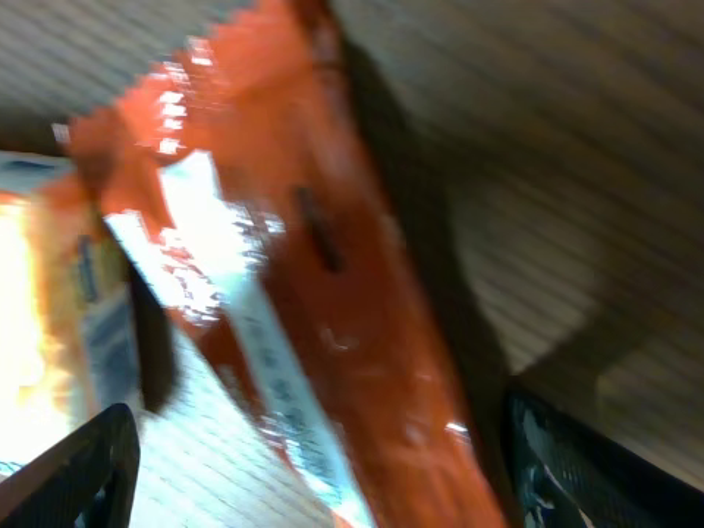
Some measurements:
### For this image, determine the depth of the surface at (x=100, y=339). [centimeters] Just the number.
9.3

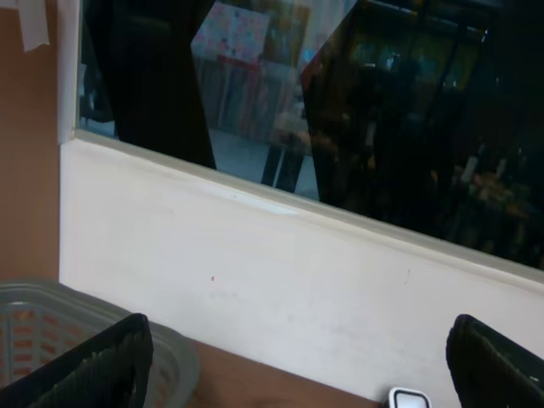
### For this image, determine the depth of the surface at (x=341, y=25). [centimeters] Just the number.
58.9

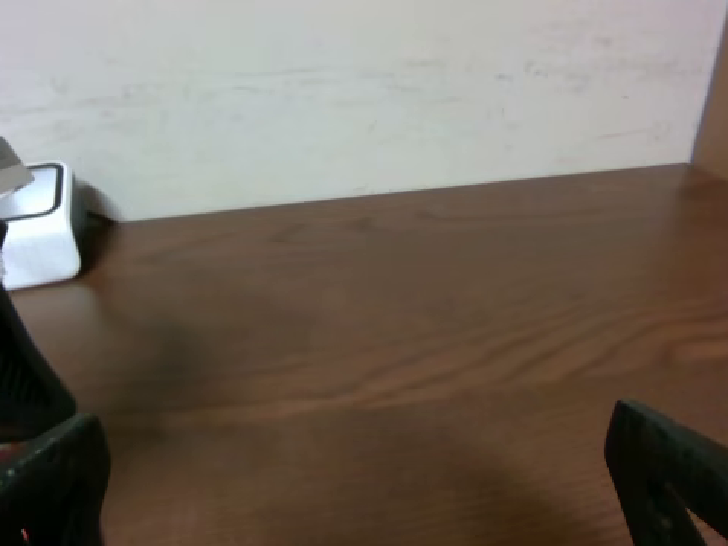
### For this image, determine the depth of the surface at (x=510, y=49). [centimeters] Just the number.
54.0

